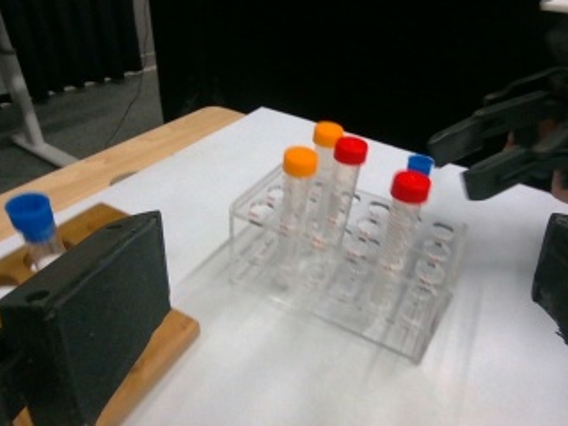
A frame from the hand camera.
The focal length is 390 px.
If a wiper moved rightward across the whole photo, which would it pass later, the blue cap at [27, 208] or the red cap at [412, 181]?
the red cap
In a mirror-image copy of this photo, is the blue cap at [27, 208] to the left or right of the red cap at [412, 181]?
right
